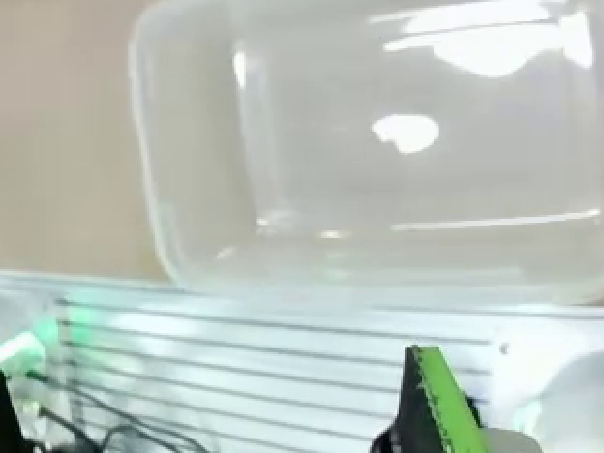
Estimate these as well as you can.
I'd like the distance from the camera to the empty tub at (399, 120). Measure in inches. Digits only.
19.8
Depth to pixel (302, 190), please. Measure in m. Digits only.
0.548
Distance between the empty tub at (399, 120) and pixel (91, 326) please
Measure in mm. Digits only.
565
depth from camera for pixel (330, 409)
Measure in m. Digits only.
0.752
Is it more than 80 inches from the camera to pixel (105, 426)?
No.
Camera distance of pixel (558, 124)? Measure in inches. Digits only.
17.8
